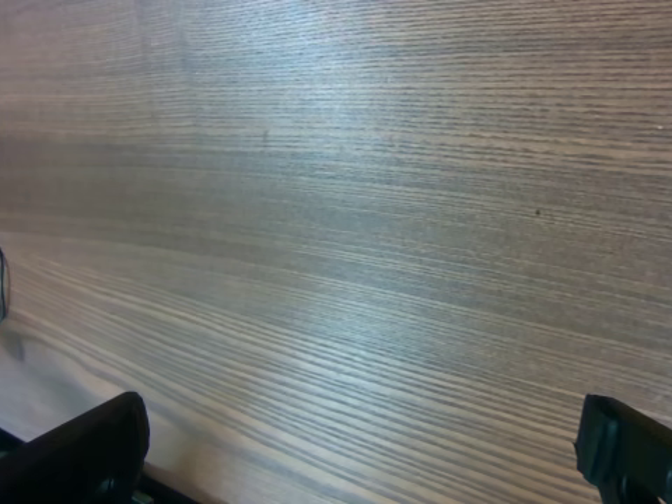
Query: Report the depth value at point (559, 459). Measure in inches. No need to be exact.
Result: Approximately 10 in.
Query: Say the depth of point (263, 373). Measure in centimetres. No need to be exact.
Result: Roughly 36 cm from the viewpoint.
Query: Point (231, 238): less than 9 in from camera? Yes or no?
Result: No.
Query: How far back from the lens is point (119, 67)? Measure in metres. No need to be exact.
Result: About 0.34 m from the camera.
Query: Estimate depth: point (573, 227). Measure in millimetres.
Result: 212 mm.
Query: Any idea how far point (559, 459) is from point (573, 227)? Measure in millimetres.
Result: Roughly 136 mm in a straight line.
